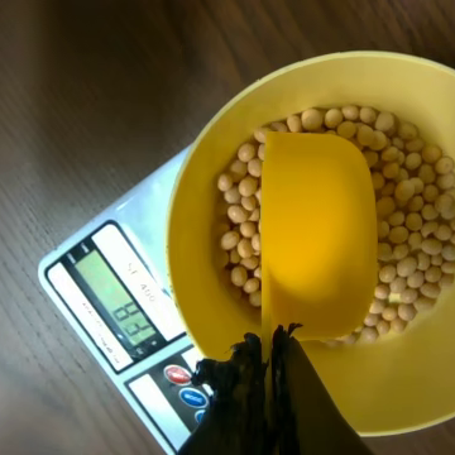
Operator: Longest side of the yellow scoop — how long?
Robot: 65mm.
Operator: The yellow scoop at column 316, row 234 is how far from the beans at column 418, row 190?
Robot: 57mm.
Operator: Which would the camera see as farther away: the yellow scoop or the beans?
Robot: The beans.
